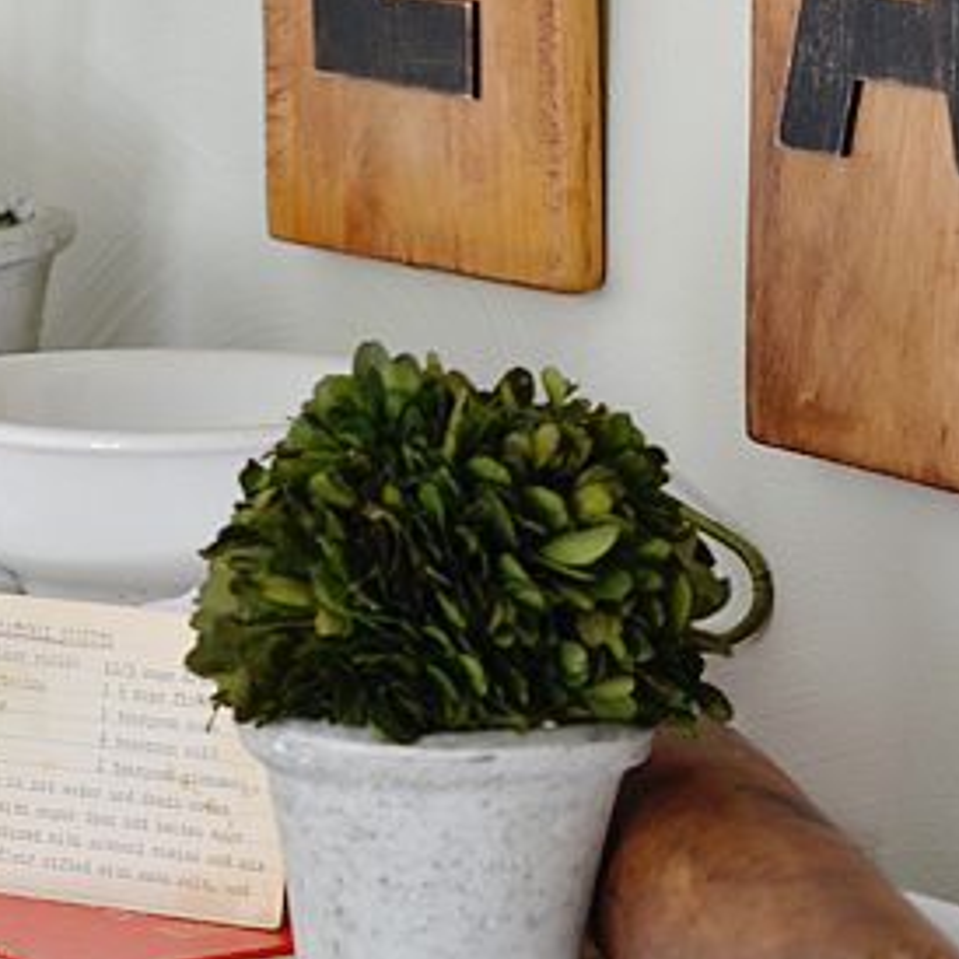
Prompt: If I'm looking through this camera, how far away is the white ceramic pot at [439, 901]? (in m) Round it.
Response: about 1.4 metres

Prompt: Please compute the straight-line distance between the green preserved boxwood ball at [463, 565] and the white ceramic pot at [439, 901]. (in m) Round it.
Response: about 0.1 metres

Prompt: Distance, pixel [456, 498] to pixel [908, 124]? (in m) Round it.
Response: about 0.2 metres

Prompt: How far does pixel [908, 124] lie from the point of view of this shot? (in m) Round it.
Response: about 1.6 metres

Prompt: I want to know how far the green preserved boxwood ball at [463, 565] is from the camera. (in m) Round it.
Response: about 1.4 metres

